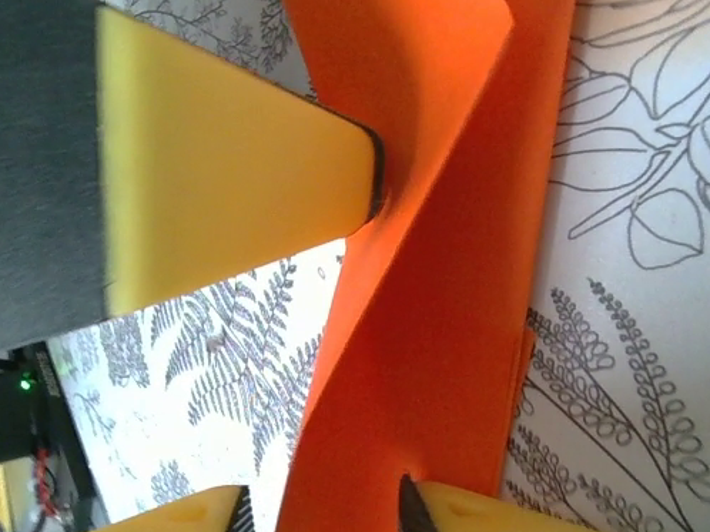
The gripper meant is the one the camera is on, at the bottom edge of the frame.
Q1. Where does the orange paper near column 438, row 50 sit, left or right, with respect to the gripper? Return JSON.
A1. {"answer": "right"}

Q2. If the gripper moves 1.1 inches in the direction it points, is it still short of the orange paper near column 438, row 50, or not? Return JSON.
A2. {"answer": false}

